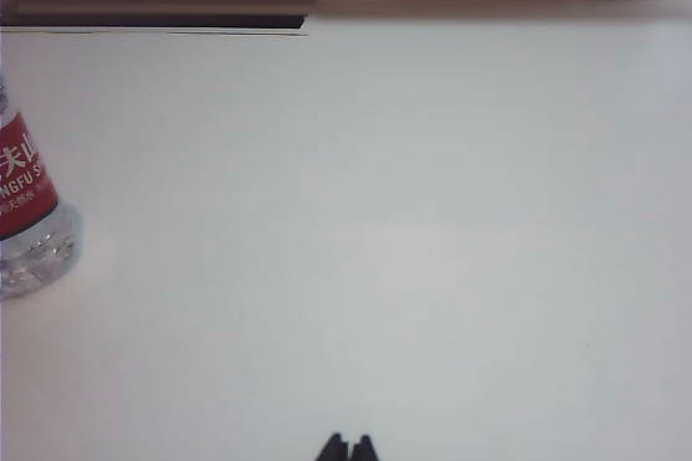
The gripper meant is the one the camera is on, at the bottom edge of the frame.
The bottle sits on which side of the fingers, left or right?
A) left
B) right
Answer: A) left
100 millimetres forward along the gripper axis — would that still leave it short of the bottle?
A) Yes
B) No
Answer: A) Yes
